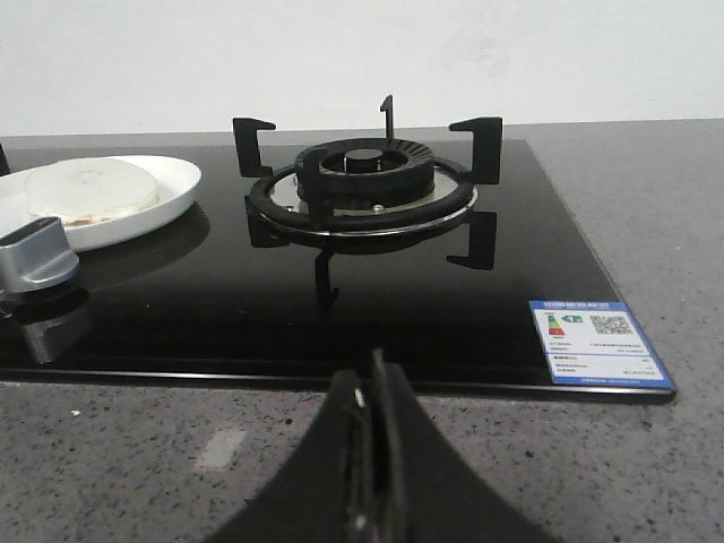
**Question:** Which is farther away in this picture, the spot at column 613, row 361 or the spot at column 6, row 58?
[a] the spot at column 613, row 361 [b] the spot at column 6, row 58
**Answer:** [b] the spot at column 6, row 58

**Question:** Which is farther away in this picture, the spot at column 145, row 356 or the spot at column 485, row 457?
[a] the spot at column 485, row 457 [b] the spot at column 145, row 356
**Answer:** [b] the spot at column 145, row 356

**Question:** Which is farther away in this picture, the spot at column 506, row 328 or the spot at column 75, row 463?
[a] the spot at column 75, row 463 [b] the spot at column 506, row 328
**Answer:** [b] the spot at column 506, row 328

**Question:** camera to the spot at column 96, row 465 distance pls
[a] 4.6 inches [b] 7.9 inches
**Answer:** [b] 7.9 inches

**Question:** What's the length of the vector from the spot at column 506, row 328 to the spot at column 75, row 463?
[a] 5.1 inches [b] 7.3 inches
**Answer:** [b] 7.3 inches

